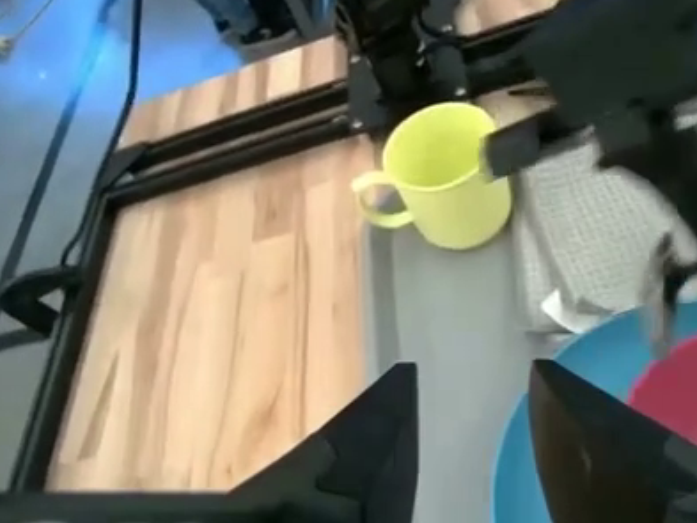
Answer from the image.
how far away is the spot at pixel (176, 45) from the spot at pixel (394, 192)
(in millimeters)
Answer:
2925 mm.
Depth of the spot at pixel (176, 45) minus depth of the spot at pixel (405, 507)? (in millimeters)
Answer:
2994 mm.
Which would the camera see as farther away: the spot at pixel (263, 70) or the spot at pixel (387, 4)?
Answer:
The spot at pixel (263, 70).
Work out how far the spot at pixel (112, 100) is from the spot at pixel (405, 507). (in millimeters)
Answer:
3232 mm.
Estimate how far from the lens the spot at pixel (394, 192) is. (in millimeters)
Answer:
489 mm.
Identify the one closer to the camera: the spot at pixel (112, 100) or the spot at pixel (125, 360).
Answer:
The spot at pixel (125, 360).
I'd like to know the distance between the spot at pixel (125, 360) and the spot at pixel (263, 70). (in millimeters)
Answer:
405 mm.
